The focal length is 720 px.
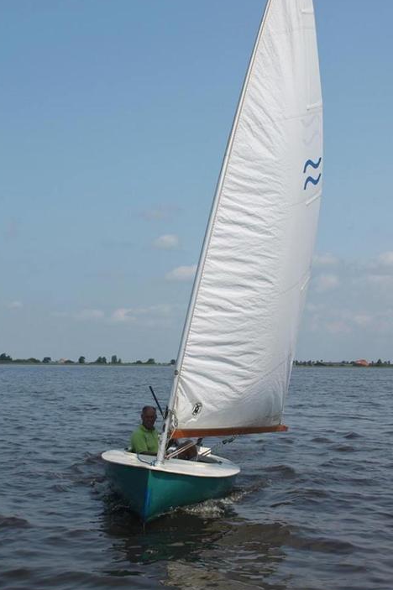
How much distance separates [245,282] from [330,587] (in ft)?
15.2

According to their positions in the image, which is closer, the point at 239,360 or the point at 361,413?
the point at 239,360

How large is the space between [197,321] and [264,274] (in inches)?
59.2

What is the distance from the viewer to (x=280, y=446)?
20.2m

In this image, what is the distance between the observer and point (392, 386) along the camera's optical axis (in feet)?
201

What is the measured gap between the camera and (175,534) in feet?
34.7

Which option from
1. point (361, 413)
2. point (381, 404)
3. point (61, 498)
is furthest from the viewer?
point (381, 404)

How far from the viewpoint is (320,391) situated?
4953 cm

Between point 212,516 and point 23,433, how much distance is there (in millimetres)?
12306

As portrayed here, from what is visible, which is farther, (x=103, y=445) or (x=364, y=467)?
(x=103, y=445)

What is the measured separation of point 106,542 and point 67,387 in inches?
1874

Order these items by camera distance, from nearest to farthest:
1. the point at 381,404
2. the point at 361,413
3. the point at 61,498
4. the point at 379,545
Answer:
the point at 379,545, the point at 61,498, the point at 361,413, the point at 381,404

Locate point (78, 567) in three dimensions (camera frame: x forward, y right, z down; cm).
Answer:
(911, -148, 343)

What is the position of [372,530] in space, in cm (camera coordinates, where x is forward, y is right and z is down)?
(1113, 270, 363)

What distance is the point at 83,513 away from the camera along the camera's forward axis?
1194 cm

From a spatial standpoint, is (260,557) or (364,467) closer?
(260,557)

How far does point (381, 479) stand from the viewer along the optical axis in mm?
15182

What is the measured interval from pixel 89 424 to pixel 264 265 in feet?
51.4

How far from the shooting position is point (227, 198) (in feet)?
36.5

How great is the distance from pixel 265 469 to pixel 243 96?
8885 millimetres

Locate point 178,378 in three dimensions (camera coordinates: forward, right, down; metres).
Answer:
(10.70, -0.27, 1.24)

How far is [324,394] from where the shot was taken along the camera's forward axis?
152 ft

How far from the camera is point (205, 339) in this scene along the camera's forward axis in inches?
429
